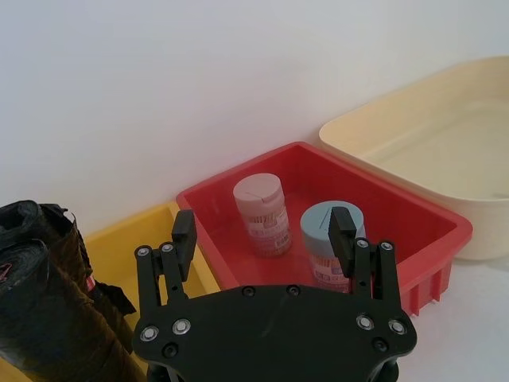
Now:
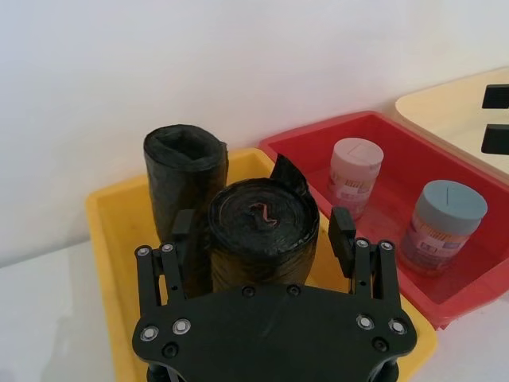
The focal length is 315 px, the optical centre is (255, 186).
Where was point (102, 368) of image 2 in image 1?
out of view
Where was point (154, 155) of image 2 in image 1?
out of view
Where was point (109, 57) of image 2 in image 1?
[10, 153]
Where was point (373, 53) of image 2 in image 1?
[277, 90]
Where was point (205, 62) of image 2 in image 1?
[103, 137]
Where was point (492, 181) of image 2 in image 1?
[395, 190]
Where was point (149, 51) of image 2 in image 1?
[46, 140]
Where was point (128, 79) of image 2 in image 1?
[34, 166]
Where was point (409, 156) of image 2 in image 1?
[331, 179]
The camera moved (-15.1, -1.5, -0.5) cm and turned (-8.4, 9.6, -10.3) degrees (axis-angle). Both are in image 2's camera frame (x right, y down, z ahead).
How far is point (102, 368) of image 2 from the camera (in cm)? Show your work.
Same point in image 1: out of view, so can't triangulate
Estimated depth ≈ 23.1 cm
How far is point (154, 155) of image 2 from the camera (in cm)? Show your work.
Same point in image 1: out of view, so can't triangulate
Estimated depth ≈ 16.9 cm
